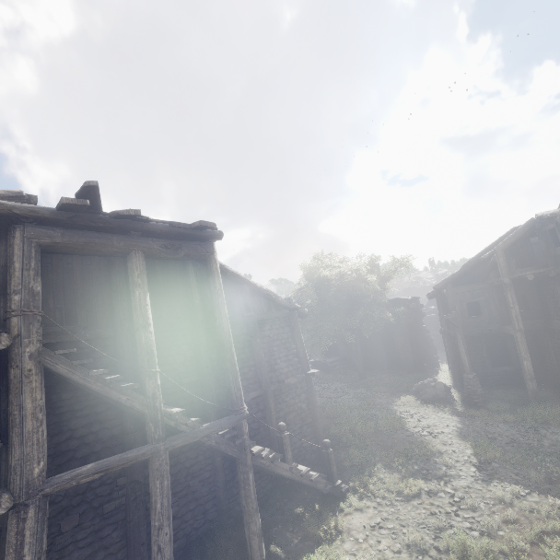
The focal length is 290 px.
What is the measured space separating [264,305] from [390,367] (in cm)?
2222

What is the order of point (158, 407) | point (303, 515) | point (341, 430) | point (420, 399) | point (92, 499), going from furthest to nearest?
point (420, 399) → point (341, 430) → point (303, 515) → point (92, 499) → point (158, 407)

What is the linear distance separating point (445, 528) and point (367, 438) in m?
5.11

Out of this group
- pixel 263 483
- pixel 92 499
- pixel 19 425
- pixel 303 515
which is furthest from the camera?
pixel 263 483

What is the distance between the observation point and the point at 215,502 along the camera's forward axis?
31.0 feet

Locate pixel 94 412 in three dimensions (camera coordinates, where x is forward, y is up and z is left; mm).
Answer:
(7944, -3605, 5061)

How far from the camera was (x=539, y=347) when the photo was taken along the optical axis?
19.3 m

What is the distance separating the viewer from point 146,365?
704cm

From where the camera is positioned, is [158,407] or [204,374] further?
[204,374]

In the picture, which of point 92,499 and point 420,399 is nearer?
point 92,499

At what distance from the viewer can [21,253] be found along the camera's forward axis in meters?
5.95

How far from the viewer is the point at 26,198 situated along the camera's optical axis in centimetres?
658

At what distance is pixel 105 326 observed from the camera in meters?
8.61

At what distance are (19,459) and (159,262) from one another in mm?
6256

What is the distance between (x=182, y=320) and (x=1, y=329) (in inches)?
197

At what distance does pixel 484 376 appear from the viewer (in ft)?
66.1

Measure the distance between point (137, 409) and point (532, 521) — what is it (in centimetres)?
1061

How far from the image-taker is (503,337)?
876 inches

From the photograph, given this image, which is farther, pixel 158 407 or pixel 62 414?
pixel 62 414

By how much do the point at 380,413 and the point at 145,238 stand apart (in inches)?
595

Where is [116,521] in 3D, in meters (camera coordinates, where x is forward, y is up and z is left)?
(7.69, -6.35, 4.30)

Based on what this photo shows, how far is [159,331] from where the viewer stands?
31.6 ft

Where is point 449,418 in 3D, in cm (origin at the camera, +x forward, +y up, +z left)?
(1486, -691, -843)
